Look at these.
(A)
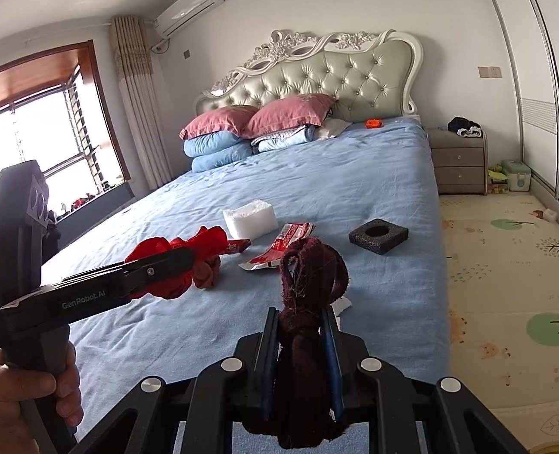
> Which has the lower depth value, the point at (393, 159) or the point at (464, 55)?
The point at (393, 159).
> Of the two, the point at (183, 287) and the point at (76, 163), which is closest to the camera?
The point at (183, 287).
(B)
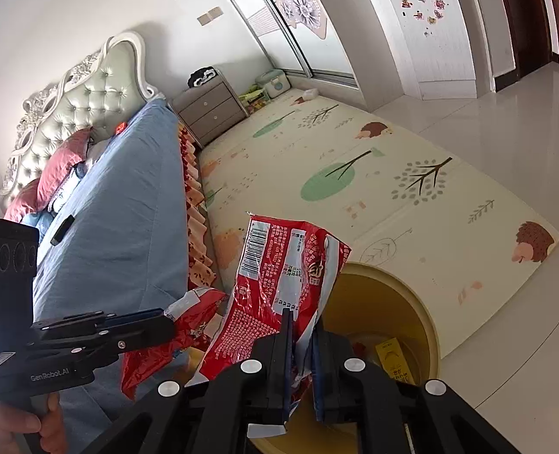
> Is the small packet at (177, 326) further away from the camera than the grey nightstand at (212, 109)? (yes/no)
No.
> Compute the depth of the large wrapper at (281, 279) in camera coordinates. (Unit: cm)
Approx. 13.8 cm.
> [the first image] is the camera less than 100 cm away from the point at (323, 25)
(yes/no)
No.
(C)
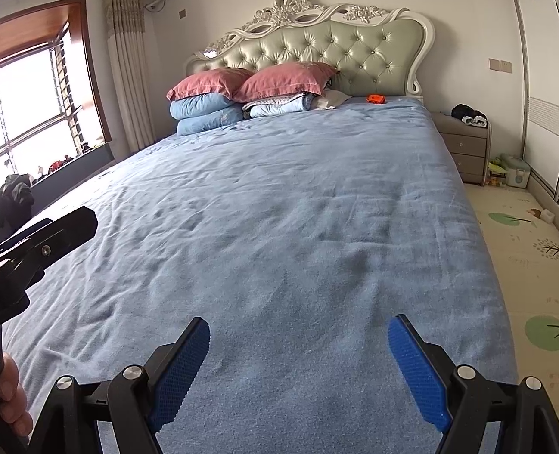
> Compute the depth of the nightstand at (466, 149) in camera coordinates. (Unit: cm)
Approx. 132.3 cm.
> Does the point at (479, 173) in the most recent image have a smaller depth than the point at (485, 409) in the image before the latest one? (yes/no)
No.
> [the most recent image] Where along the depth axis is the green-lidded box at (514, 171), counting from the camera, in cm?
Approx. 127.3 cm.
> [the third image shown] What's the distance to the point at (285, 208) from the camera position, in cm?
Approx. 39.5 cm.
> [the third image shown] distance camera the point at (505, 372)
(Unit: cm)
Approx. 12.0 cm.
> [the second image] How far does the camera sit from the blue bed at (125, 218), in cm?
Approx. 52.5 cm.
